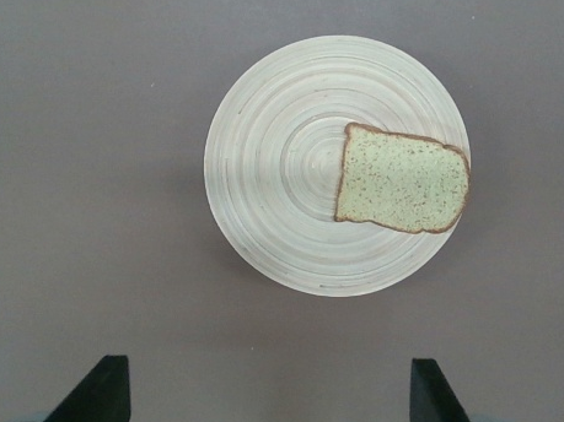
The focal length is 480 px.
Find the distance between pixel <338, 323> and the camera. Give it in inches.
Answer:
Roughly 24.7 in.
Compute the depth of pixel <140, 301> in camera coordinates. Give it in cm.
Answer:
Roughly 63.4 cm.
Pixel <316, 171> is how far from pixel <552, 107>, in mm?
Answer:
Roughly 283 mm.
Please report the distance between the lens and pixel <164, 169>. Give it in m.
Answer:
Roughly 0.583 m.
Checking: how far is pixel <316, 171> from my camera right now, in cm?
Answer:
Roughly 56.4 cm.
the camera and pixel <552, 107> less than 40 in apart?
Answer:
Yes.
